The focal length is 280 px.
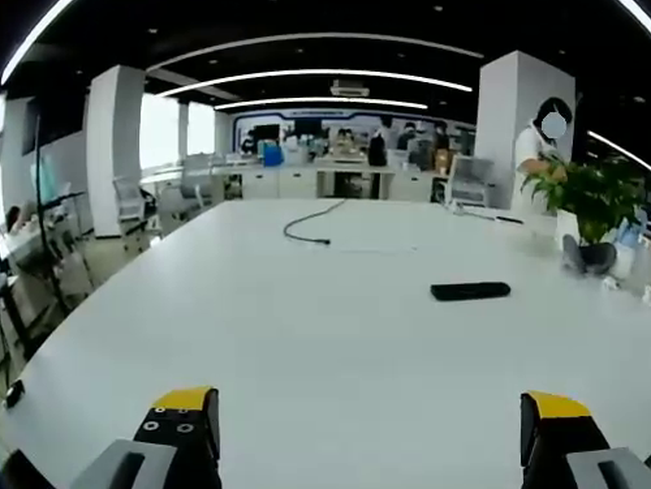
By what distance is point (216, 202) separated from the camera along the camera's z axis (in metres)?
2.880

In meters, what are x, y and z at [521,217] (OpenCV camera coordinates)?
(0.851, -0.132, 0.983)

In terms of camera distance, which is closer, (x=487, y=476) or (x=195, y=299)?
(x=487, y=476)

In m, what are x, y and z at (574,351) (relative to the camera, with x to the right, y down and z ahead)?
(0.334, 0.147, 0.238)

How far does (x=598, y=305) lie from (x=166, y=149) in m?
6.345

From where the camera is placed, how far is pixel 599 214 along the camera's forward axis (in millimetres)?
441

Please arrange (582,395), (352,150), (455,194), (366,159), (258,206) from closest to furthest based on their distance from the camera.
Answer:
1. (582,395)
2. (258,206)
3. (455,194)
4. (366,159)
5. (352,150)

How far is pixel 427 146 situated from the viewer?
3238mm

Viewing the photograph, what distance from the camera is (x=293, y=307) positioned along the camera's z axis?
1.303ft

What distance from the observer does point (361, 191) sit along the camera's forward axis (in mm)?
4916

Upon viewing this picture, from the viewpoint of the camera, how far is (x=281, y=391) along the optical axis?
0.814 ft

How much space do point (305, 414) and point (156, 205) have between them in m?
3.269

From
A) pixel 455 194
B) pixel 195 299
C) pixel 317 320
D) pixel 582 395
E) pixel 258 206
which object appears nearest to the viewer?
pixel 582 395

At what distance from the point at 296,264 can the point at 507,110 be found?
3.273 meters

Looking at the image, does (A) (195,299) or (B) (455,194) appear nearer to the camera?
(A) (195,299)

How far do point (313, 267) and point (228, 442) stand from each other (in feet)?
1.207

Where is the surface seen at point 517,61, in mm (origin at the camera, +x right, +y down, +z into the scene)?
(2027, -2141, 2028)

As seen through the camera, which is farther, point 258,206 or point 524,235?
point 258,206

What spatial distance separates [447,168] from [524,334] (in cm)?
293.8

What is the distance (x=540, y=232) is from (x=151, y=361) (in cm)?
113.2

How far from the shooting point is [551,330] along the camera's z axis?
11.47 inches

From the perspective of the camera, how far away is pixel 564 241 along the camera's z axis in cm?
49.7

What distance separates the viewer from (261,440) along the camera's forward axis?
192 mm
